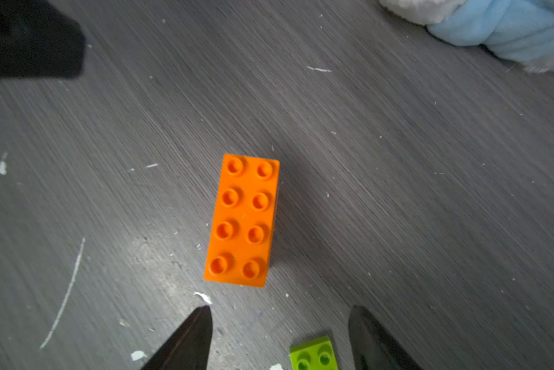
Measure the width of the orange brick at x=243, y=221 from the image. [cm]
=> That'd be about 3.1cm.
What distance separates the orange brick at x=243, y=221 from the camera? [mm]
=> Looks like 110mm.
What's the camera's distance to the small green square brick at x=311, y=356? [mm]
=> Maybe 152mm.
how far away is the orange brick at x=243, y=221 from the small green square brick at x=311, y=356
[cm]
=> Close to 11.0cm.
